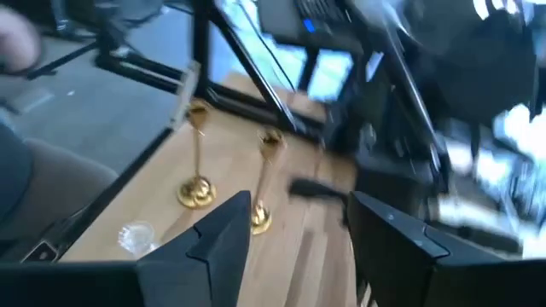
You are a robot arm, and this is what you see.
Right now, the gold candle stick holder at [196, 193] is 41cm from the gripper tips.
